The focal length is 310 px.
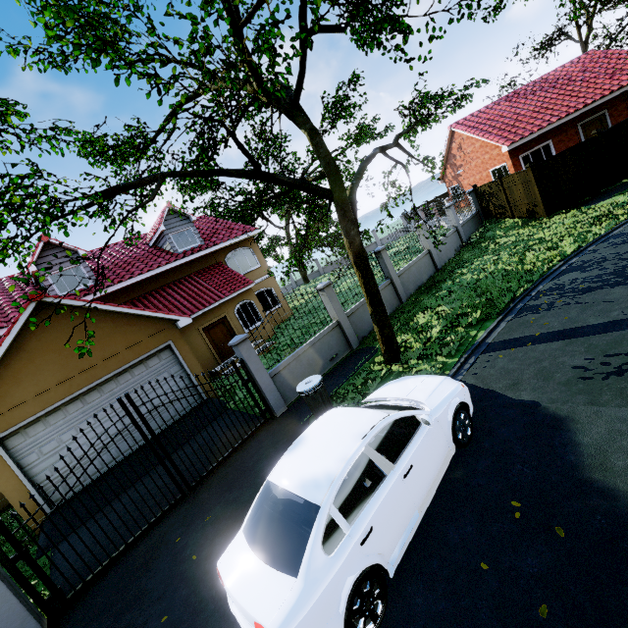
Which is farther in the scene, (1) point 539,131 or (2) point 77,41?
(1) point 539,131

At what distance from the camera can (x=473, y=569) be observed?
11.1 ft

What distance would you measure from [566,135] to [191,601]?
1052 inches

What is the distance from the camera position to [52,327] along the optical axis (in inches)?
371

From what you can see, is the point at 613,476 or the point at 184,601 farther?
the point at 184,601

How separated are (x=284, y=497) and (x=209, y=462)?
366 cm

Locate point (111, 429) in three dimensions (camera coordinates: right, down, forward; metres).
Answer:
(-6.46, 3.68, 10.02)

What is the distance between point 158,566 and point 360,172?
10070 millimetres

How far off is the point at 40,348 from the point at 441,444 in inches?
429

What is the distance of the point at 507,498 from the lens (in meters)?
3.90

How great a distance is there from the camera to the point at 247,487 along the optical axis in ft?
21.2

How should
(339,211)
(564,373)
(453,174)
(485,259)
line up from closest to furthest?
(564,373) < (339,211) < (485,259) < (453,174)

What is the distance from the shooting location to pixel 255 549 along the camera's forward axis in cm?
365

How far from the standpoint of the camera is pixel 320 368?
10.1 meters

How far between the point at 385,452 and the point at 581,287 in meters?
6.64

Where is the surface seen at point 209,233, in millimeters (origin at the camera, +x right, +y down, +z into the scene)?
(-6812, -5277, 20469)

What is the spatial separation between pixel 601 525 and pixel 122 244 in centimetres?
2357

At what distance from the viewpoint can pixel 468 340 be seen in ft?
26.2

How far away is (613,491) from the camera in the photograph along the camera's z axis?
11.3 feet

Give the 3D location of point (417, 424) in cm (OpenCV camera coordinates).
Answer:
(151, 161, 457)

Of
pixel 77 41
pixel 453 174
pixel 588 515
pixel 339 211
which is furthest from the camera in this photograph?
pixel 453 174

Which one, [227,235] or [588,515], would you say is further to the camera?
[227,235]

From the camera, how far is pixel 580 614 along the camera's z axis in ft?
8.89
